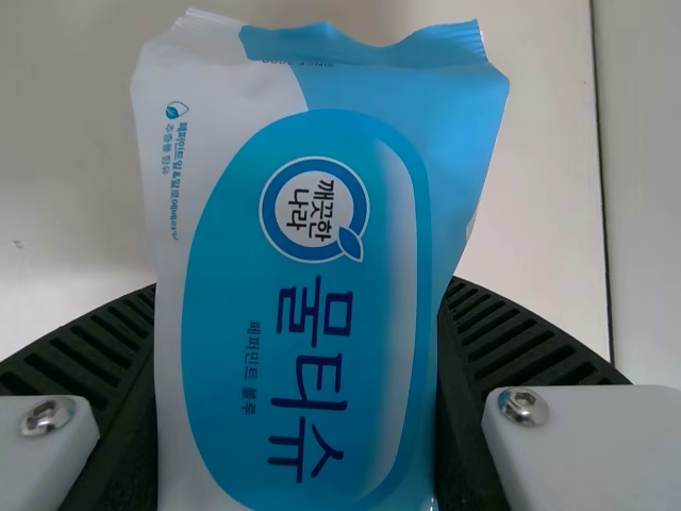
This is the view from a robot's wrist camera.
the wet wipes pack at column 309, row 395 further from lens than pixel column 18, row 223
(Y/N)
=> N
Could you figure out which of pixel column 51, row 51 and pixel column 560, row 21 is farther away? Tell me briefly.
=> Pixel column 560, row 21, by depth.
Which is at a greater distance from the camera, pixel column 610, row 213 or pixel column 286, row 332? Answer in a sentence.
=> It's pixel column 610, row 213.
